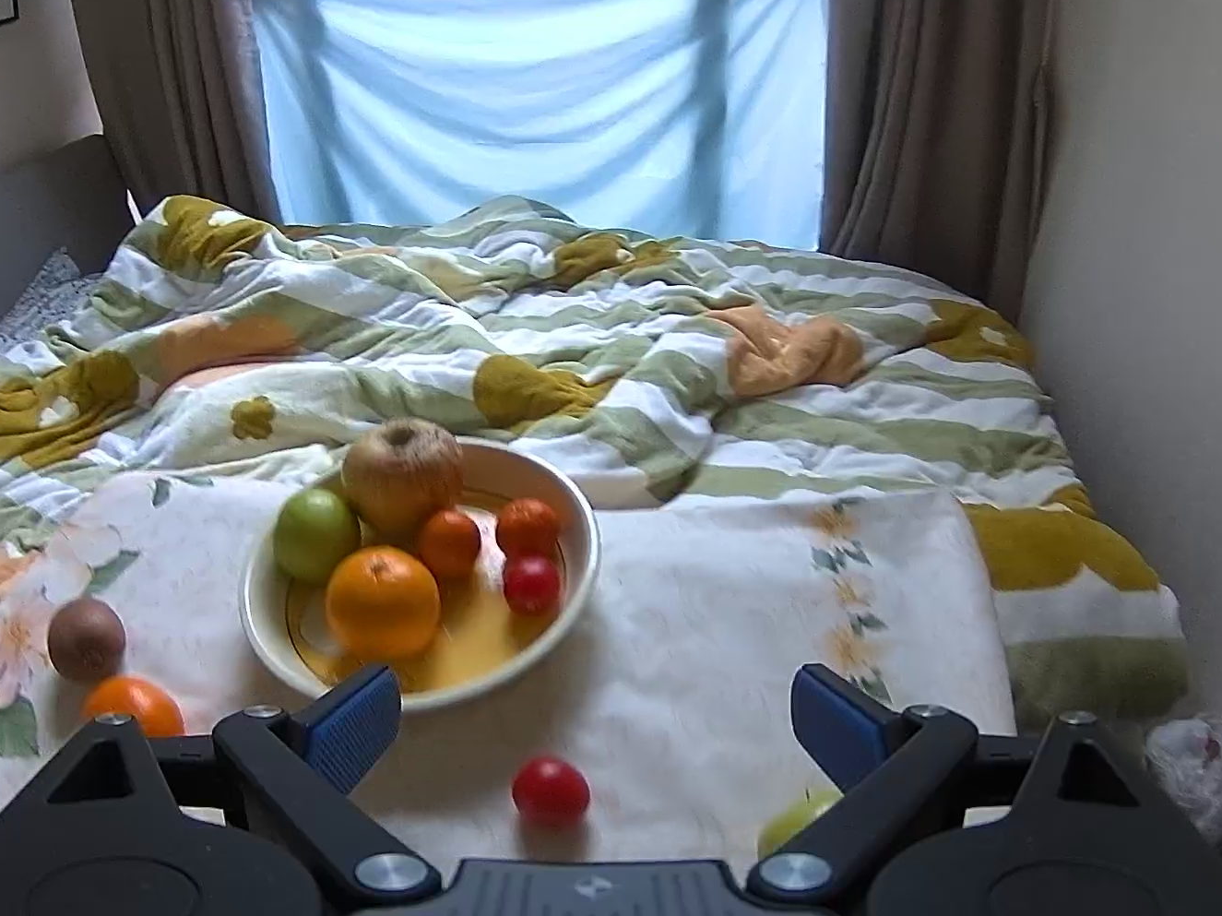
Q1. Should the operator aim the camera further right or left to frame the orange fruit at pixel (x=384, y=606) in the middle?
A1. left

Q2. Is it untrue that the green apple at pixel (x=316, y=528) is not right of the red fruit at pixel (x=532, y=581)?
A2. no

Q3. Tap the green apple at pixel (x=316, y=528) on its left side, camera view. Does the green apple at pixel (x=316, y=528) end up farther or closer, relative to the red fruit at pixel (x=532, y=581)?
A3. closer

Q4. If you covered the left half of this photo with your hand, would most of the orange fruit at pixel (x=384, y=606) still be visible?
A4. no

